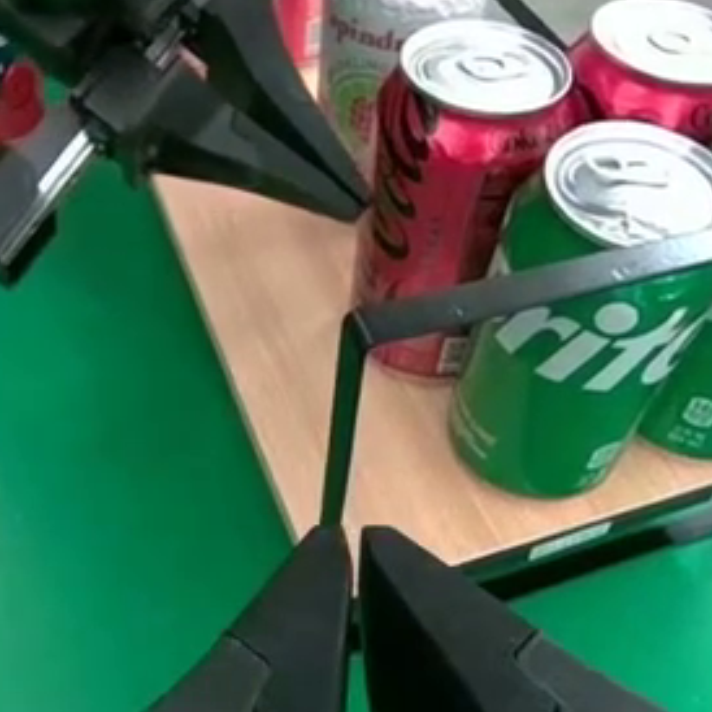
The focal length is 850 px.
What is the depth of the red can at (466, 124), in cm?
28.7
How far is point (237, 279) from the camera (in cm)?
37.6
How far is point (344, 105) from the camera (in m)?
0.357
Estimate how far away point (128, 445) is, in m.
0.372
